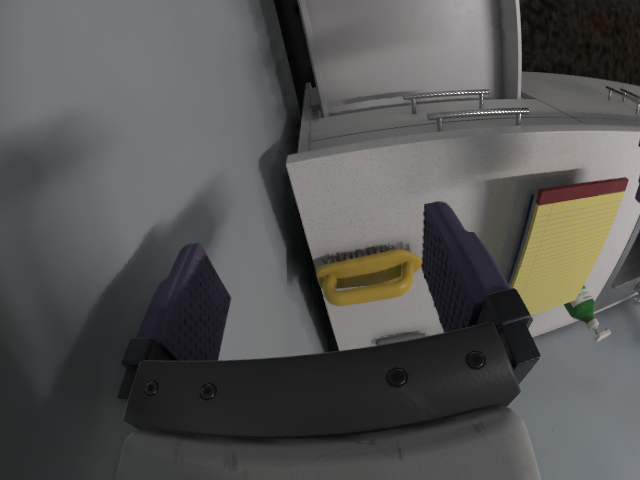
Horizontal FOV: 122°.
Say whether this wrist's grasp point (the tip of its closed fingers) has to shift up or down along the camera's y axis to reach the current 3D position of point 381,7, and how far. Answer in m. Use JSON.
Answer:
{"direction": "up", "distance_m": 0.565}

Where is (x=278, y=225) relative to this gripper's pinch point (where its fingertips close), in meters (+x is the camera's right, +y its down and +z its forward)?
(-0.067, -0.031, 0.366)

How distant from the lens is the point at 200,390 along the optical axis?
0.203ft

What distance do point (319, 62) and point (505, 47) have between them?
51.0 cm

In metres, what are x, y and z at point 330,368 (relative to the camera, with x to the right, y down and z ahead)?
(0.002, 0.028, 0.062)

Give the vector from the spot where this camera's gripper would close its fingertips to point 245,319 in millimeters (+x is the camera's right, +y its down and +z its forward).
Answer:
(-72, 71, 154)

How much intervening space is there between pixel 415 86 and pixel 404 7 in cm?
21.4

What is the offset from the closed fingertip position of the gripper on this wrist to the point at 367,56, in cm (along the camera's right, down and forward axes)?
(11.9, -46.2, 51.3)

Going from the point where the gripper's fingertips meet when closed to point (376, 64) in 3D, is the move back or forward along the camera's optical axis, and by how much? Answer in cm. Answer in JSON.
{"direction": "forward", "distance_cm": 52.6}

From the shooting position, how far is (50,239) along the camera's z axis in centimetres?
8.6

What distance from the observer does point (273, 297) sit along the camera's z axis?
397 millimetres

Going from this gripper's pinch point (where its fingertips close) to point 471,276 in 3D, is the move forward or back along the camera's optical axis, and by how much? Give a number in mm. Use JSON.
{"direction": "back", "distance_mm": 49}

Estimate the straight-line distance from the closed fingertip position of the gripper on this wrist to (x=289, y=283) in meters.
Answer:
0.384

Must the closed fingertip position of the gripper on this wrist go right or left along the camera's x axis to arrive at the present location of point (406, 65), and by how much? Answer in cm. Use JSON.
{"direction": "right", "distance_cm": 22.2}

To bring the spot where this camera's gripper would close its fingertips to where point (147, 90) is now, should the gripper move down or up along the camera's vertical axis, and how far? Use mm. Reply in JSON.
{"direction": "up", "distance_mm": 108}

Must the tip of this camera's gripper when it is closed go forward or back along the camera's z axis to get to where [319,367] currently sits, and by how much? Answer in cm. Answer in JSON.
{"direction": "back", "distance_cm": 6.9}

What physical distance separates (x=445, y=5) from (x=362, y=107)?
0.364m

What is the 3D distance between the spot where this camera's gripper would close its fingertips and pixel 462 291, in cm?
6.7

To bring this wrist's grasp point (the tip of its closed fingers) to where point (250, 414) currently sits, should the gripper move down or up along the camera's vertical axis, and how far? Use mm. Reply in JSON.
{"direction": "down", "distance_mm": 30}

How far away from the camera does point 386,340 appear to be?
0.609m
